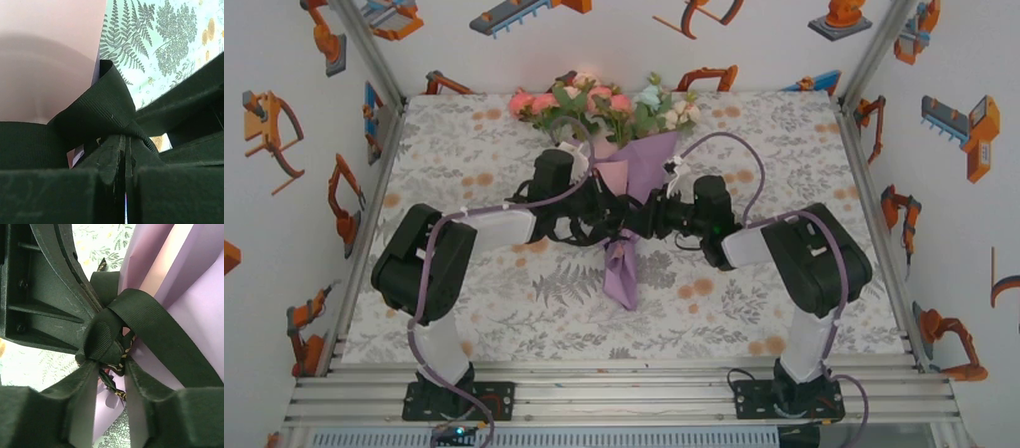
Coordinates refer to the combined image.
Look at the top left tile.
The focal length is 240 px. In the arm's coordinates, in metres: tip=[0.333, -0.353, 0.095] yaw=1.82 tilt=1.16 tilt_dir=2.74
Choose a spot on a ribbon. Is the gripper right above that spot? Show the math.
Ribbon: pixel (93, 111)
Going straight down, the gripper lands at: (45, 117)
Offset right in the image ≈ -0.032 m (measured in the arm's xy plane; from this camera angle, the point appears right of the landing spot)
Offset up in the image ≈ 0.013 m
Image right, in the arm's axes = (cos(yaw), sin(yaw)) = (cos(1.82), sin(1.82)) = (-0.247, 0.969)
Image up, in the arm's axes = (-sin(yaw), cos(yaw)) = (-0.969, -0.247)
Move = offset right × image right + offset up × image up = -0.032 × (-0.247, 0.969) + 0.013 × (-0.969, -0.247) = (-0.005, -0.034) m
Target = tip + move = (0.333, -0.353) + (-0.005, -0.034) = (0.328, -0.387) m
Distance to move = √((-0.005)² + (-0.034)²) = 0.034 m
Lined up (within 0.02 m)? 0.034 ≥ 0.02, so no
